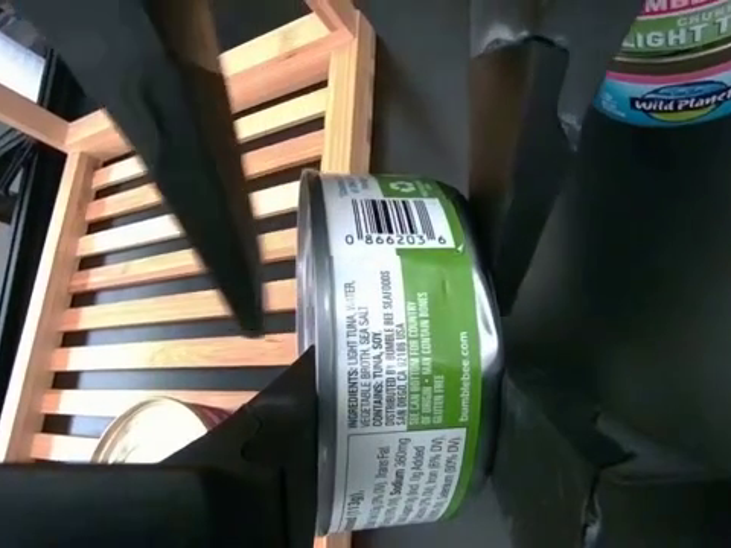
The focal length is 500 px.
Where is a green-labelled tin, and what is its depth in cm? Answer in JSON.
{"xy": [399, 350], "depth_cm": 8.5}
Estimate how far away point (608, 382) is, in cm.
16.3
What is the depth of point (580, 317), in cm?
17.3
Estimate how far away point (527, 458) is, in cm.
7.5
